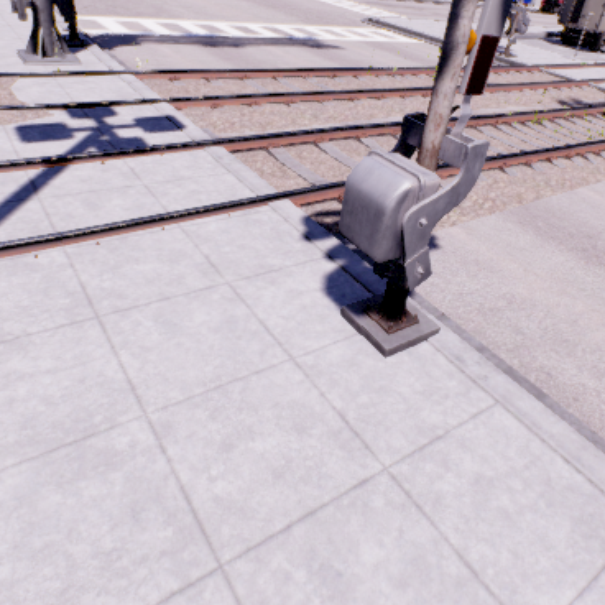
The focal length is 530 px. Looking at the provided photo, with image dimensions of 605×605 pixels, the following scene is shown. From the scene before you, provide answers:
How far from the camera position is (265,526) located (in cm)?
347

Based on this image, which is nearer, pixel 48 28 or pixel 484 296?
pixel 484 296

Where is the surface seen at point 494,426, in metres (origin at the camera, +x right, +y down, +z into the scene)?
(1.54, 0.96, 4.26)

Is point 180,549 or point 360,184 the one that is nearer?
point 180,549

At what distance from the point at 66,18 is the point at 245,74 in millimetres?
4629

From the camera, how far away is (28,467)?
3.65m

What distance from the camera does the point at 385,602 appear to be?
3183 mm

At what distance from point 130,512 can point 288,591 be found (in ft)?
3.47

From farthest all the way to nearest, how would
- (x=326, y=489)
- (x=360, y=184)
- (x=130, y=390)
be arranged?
(x=130, y=390)
(x=360, y=184)
(x=326, y=489)

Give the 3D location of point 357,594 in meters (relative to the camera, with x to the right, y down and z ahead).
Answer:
(0.33, 1.61, 3.21)

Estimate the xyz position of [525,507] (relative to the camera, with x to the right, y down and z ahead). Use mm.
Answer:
(1534, 1369, 3722)

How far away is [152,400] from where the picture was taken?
13.7 feet

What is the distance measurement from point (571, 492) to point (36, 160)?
707 centimetres

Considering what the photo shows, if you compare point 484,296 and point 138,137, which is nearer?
point 484,296

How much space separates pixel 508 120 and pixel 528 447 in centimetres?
1029

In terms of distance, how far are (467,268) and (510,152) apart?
5.19 meters

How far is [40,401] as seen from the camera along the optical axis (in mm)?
4069

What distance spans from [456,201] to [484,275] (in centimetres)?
283

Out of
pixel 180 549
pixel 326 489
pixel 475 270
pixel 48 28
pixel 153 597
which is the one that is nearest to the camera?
pixel 153 597

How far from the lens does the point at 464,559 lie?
3.41 metres

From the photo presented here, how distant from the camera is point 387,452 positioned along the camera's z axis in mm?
3976

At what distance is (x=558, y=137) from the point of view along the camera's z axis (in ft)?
38.8

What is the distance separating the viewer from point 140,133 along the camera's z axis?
851 cm
